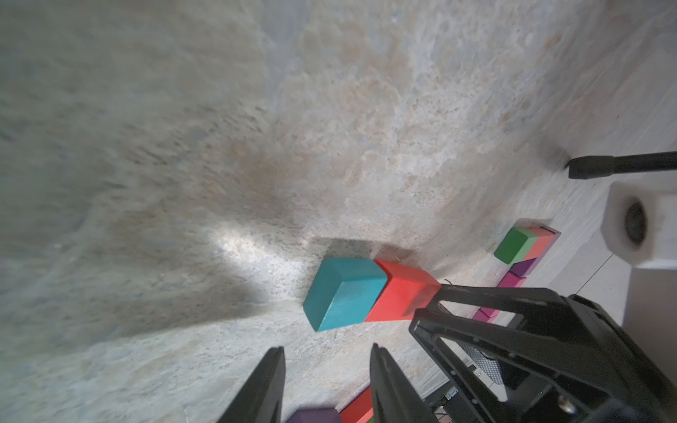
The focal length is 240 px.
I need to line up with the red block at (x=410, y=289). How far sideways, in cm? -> Right 4.5 centimeters.
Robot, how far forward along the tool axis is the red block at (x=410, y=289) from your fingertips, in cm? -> 3.8 centimeters.
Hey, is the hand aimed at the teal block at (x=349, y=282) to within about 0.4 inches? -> No.
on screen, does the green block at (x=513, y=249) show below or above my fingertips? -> Above.
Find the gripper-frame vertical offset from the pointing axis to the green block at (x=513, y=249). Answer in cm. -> Down 2.9 centimeters.
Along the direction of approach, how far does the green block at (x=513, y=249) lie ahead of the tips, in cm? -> 11.8 centimeters.
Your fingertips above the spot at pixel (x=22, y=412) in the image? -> Yes.
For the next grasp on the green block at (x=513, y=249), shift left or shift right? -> Right.
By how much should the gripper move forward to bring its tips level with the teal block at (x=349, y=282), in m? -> 0.014 meters.
